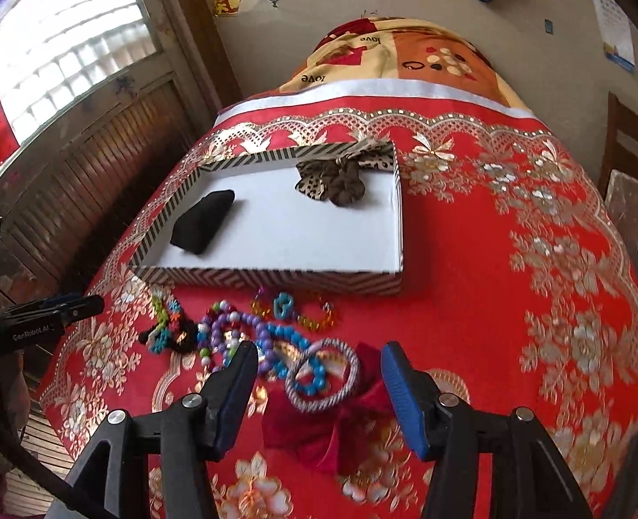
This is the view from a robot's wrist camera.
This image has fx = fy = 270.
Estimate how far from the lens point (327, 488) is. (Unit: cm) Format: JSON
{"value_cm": 14.1}
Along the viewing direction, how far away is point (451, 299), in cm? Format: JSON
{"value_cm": 21.8}
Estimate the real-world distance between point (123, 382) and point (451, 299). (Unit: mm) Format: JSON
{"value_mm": 355}
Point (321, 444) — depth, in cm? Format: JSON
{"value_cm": 14.8}
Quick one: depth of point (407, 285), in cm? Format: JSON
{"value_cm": 23.6}
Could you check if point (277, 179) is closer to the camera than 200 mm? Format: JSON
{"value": false}
